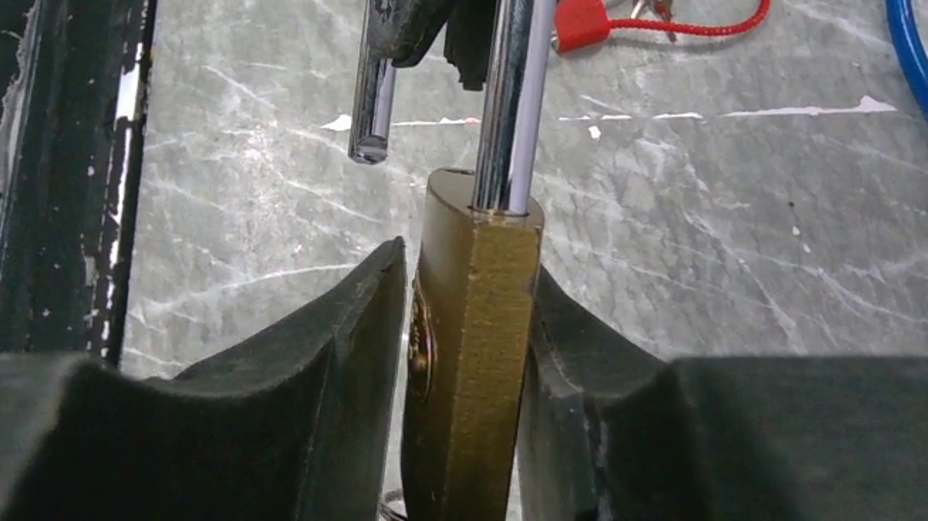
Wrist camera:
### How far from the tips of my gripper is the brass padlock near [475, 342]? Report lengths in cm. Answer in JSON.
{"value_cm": 7.3}

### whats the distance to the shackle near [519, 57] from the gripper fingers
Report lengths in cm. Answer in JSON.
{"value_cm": 7.9}

